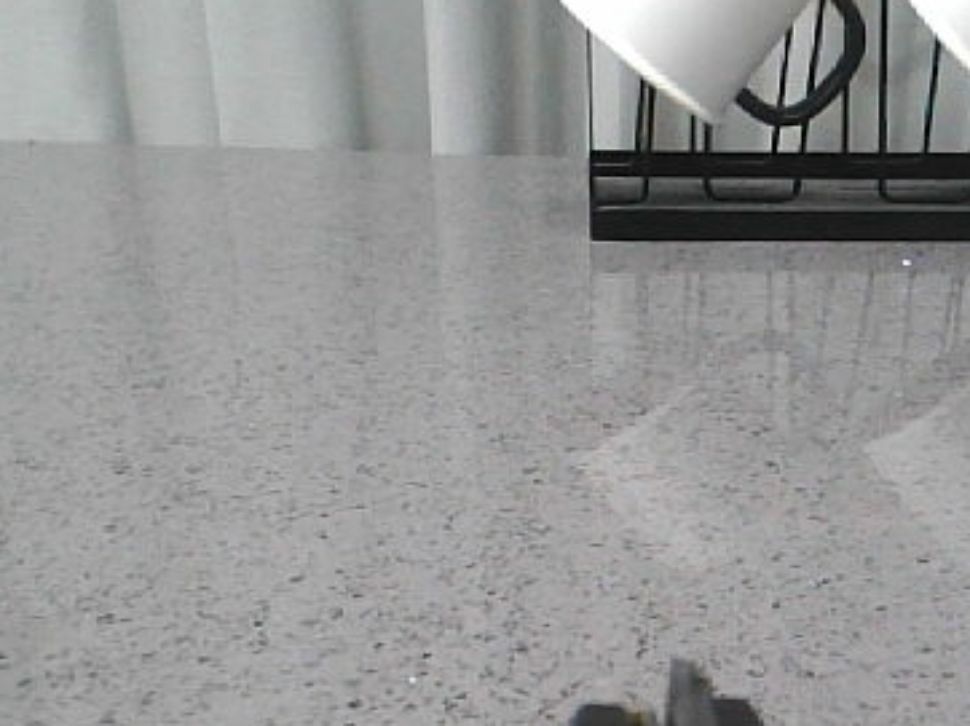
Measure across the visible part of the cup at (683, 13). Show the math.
Real span ≈ 12.1 cm
Edges: (574, 13), (858, 13)
Span in pixels = 858 - 574 = 284 px
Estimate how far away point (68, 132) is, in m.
0.746
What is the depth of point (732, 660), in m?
0.279
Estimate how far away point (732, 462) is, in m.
0.372
